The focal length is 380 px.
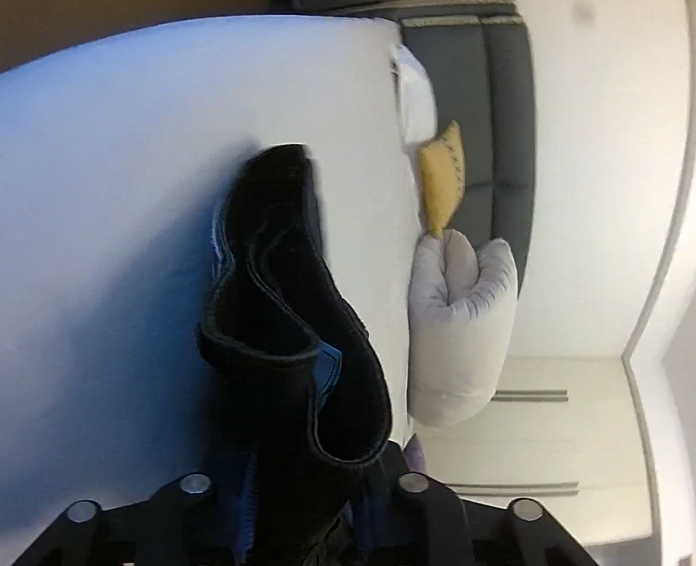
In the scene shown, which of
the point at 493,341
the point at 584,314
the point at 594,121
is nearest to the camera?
the point at 493,341

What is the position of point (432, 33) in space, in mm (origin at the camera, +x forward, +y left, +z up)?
(1683, -484, 1340)

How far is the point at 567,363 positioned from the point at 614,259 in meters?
1.098

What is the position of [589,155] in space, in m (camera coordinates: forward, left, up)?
(1.964, -1.555, 0.842)

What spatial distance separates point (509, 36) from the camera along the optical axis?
160.1 cm

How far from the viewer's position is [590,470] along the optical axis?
2167 millimetres

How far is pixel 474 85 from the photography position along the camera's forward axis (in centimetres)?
180.4

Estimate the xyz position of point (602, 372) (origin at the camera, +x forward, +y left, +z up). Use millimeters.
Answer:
(2784, -2323, -720)

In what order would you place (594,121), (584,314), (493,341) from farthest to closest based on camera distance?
(584,314)
(594,121)
(493,341)

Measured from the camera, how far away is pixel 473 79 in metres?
1.787

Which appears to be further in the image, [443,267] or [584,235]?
[584,235]

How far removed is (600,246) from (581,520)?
1929mm

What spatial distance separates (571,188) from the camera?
2.128m

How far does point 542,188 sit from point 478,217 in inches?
19.45

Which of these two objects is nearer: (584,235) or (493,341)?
(493,341)

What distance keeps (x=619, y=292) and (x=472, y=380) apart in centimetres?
203.5

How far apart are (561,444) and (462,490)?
87.7 centimetres

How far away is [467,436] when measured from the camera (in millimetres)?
2688

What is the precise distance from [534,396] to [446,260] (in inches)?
74.43

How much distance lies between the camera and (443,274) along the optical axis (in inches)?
62.03

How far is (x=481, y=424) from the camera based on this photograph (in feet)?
8.966

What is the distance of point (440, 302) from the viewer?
1.354m
